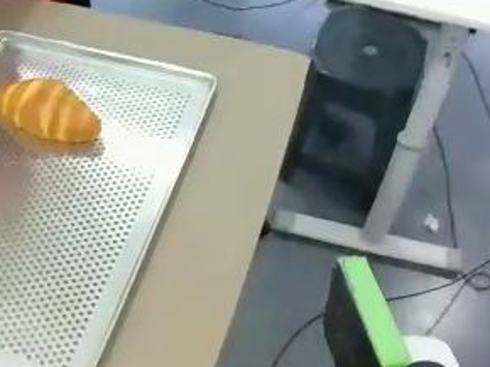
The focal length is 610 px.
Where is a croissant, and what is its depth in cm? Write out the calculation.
Position in the image: (44, 110)
Opposite edges: (43, 143), (47, 79)
Size in the image = √((47 − 43)² + (143 − 79)²) = 64 px
True size ≈ 7.2 cm
Depth = focal length × true size ÷ size in the image = 610 × 7.2 ÷ 64 = 68.6 cm
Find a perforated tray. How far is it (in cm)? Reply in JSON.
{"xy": [21, 252], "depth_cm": 59.0}
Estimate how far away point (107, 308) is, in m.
0.544
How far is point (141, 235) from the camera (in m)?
0.595
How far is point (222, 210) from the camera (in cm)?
61.2
